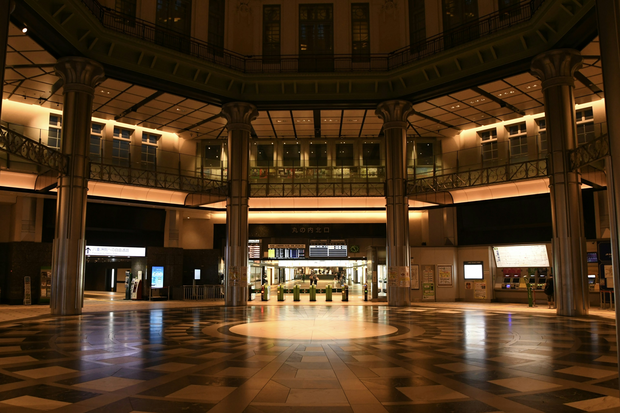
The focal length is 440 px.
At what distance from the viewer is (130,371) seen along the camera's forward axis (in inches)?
316

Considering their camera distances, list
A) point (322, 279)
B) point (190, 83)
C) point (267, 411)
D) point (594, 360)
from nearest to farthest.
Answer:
point (267, 411)
point (594, 360)
point (190, 83)
point (322, 279)

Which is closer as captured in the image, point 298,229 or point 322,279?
point 298,229

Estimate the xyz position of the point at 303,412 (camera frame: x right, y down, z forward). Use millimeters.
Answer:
(-84, 2708, 5766)

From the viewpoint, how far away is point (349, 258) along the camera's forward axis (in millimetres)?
31328

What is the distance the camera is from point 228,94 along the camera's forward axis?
24438 millimetres

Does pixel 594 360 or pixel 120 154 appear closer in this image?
pixel 594 360

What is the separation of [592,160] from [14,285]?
92.4 feet

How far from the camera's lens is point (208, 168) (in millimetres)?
30047

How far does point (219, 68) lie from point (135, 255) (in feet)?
45.4

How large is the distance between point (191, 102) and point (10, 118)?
1027 centimetres

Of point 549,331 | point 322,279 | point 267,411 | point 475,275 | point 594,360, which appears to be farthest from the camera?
point 322,279

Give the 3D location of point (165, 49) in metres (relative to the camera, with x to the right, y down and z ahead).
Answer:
(-7.13, -7.76, 21.64)

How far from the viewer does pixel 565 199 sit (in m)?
18.4

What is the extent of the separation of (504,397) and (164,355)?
6.81 meters

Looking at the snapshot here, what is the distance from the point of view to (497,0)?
22172 mm

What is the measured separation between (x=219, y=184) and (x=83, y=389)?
22.7 meters

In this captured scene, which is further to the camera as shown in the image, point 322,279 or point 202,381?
point 322,279

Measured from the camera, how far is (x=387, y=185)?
81.0 ft

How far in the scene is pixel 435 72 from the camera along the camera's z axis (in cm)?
2275

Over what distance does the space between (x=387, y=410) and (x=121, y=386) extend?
417 cm

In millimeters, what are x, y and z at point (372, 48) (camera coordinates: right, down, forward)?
(3668, -9278, 25812)

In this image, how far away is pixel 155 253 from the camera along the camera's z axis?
29.6 meters
